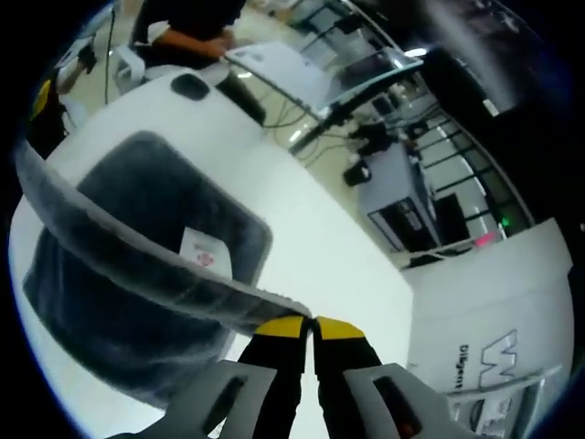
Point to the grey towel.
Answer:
(136, 247)

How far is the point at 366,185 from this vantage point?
2431mm

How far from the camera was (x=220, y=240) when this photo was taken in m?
0.271

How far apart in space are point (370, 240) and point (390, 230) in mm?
1921

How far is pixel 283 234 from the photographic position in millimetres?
366

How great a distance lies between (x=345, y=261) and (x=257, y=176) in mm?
294

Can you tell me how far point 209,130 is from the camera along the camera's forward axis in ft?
1.026

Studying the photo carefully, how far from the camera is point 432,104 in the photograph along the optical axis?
334.9 centimetres

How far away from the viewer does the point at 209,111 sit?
0.322 m

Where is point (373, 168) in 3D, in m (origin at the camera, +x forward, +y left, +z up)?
(2.487, -0.956, 0.825)

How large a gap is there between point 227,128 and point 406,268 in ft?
9.802

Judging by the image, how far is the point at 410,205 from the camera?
74.62 inches

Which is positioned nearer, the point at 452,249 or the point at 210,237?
the point at 210,237

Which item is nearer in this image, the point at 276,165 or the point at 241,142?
the point at 241,142

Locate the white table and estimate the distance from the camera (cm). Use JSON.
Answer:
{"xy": [320, 247], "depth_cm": 42.7}

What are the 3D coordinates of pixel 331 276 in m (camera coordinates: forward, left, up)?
(0.422, -0.060, -0.108)

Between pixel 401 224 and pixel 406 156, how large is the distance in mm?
880

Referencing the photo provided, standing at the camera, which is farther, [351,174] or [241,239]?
[351,174]

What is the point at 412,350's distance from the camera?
6.060ft
